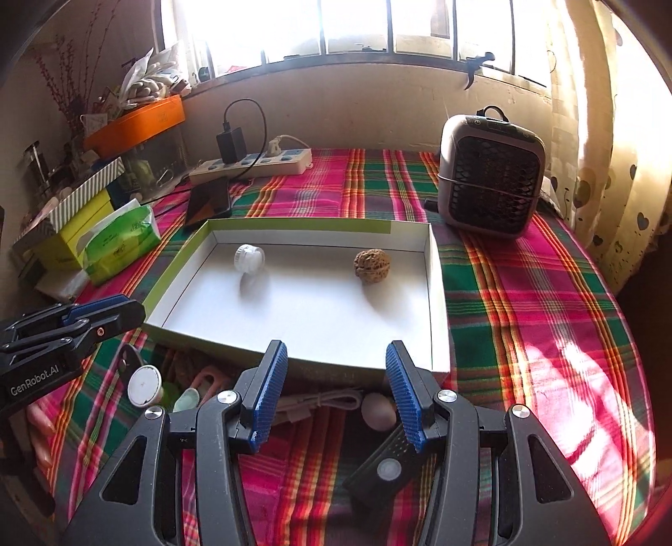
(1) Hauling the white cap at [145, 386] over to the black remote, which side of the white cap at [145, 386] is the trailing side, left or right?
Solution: left
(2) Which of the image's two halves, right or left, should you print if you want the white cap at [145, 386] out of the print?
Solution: right
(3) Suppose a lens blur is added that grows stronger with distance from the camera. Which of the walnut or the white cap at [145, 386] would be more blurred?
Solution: the walnut
